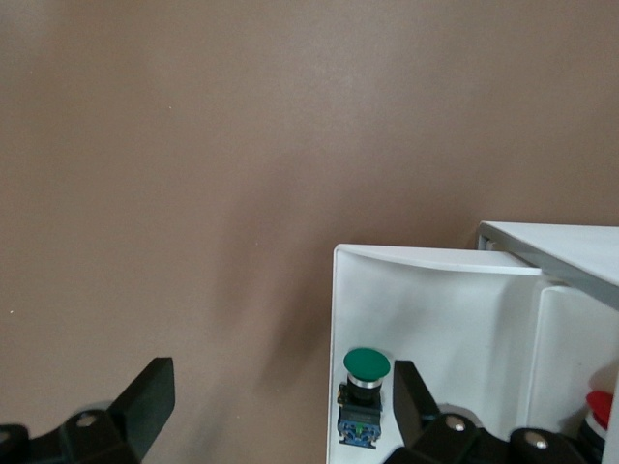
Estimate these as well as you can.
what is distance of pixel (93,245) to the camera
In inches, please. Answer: 16.8
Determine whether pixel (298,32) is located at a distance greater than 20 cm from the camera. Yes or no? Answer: yes
